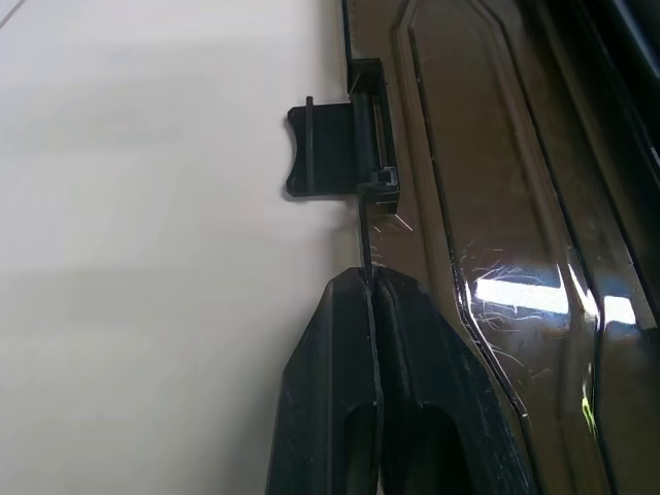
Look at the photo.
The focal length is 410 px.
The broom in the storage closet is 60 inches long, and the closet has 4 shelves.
(1) Need the farther of pixel (395, 175) and pixel (204, 124) from the camera.
Solution: pixel (204, 124)
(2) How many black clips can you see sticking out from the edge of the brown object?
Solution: There is one black clip.
(3) The latch located at (332, 147) — depth? In centimeters, please. Roughly is fine. Just the number.
Solution: 12
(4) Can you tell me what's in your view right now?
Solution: My black gripper jaws are at the edge of a glossy brown plastic piece with a black clip on its side, next to a plain white surface.
(5) Judging by depth only, is pixel (395, 29) nearer to the viewer than pixel (183, 399)?
Solution: No
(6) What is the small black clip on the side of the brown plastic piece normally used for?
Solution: Fastening a lid shut
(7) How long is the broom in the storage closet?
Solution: 60 inches
